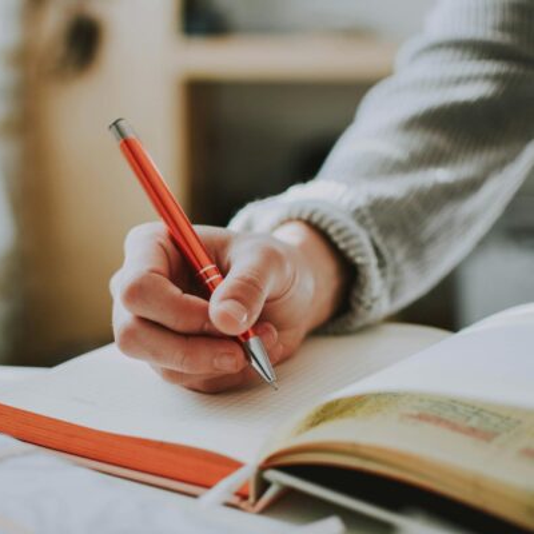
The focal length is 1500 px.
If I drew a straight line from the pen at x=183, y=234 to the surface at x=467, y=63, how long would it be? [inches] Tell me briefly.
About 9.1 inches.
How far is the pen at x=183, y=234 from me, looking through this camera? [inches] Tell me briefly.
About 25.1 inches from the camera.
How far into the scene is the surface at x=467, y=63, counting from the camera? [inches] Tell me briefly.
Estimated at 30.9 inches.
